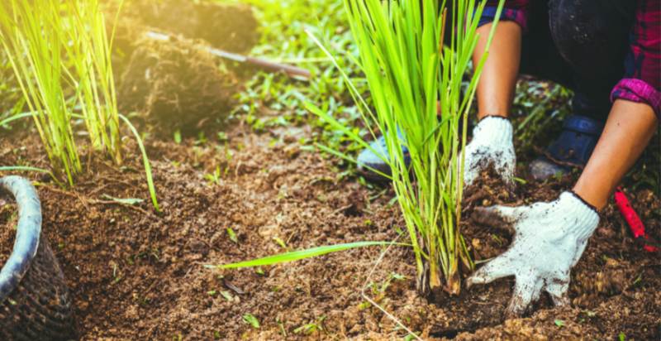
(1) what is distance between the white garden glove at (540, 248) and the blue rubber boot at (568, 147)
Reply in plain English.
Solution: The blue rubber boot at (568, 147) lies at a distance from the white garden glove at (540, 248) of about 0.3 metres.
(2) Check which of the white garden glove at (540, 248) and the shirt cuff at (504, 16) is farther from the camera. Reply in plain English.
Solution: Between the white garden glove at (540, 248) and the shirt cuff at (504, 16), the object deeper in the scene is the shirt cuff.
